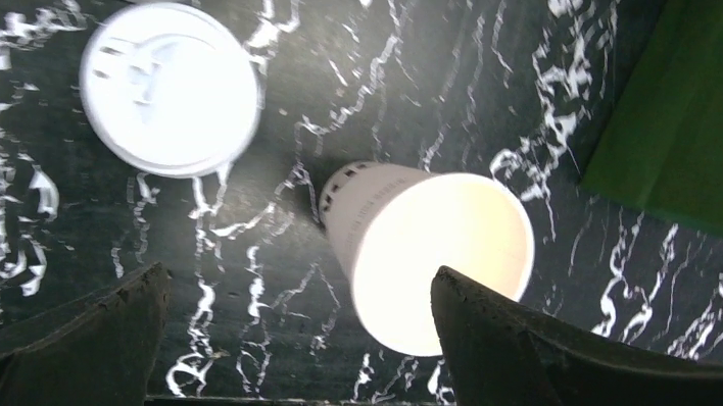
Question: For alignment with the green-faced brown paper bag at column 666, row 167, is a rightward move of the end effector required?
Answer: Yes

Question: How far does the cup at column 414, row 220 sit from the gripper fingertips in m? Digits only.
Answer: 0.062

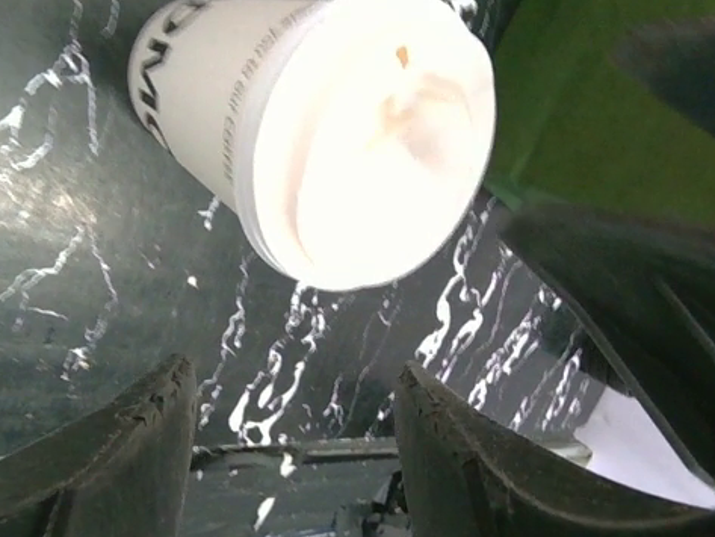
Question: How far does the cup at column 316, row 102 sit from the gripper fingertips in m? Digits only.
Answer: 0.068

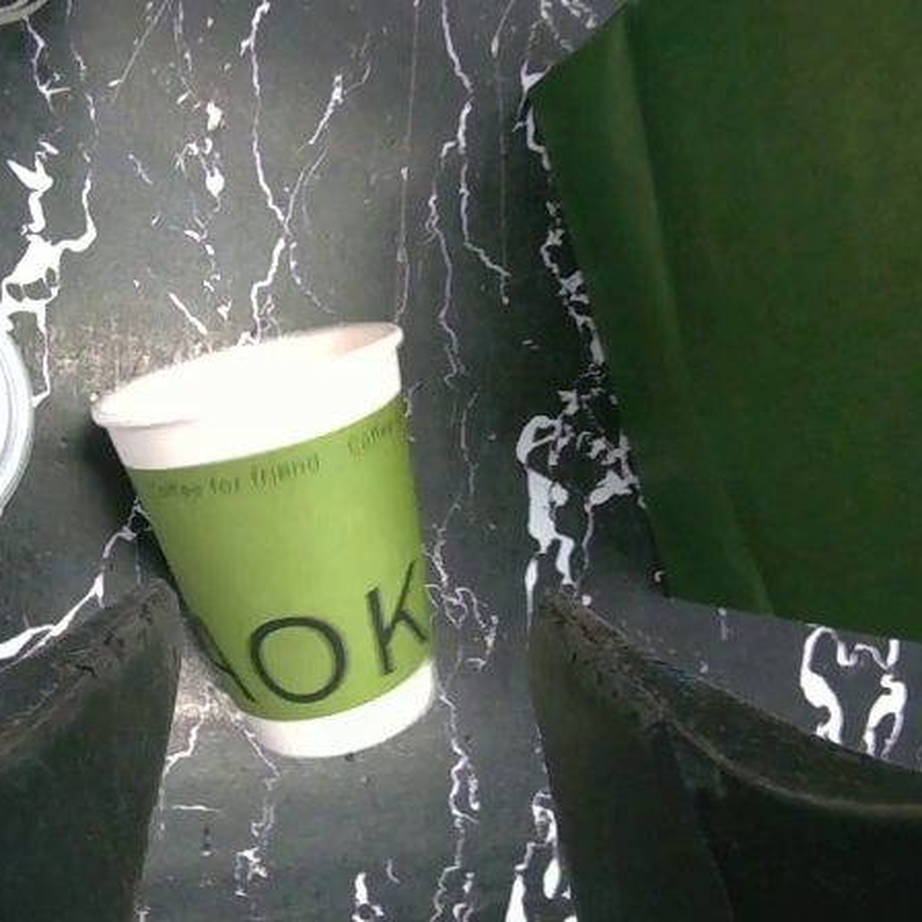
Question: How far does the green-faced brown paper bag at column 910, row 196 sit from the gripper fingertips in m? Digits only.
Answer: 0.167

